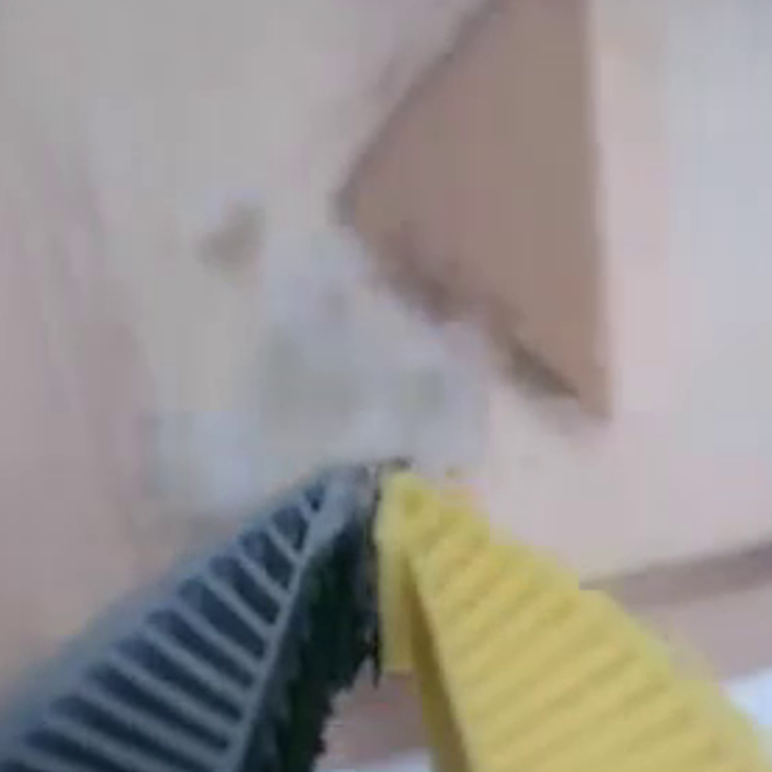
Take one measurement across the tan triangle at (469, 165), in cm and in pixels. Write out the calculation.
Real size ≈ 2.3 cm
Edge pixels: (357, 172), (597, 159)
Size in pixels = √((597 − 357)² + (172 − 159)²) = 240 px
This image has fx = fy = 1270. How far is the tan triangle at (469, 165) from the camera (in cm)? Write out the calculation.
Depth = focal length × real size ÷ size in pixels = 1270 × 2.3 ÷ 240 = 12.2 cm
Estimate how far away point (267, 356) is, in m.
0.129
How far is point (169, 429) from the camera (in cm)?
13.0
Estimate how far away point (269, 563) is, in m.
0.114
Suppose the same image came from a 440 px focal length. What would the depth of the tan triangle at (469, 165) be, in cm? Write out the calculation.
Depth = focal length × real size ÷ size in pixels = 440 × 2.3 ÷ 240 = 4.2 cm
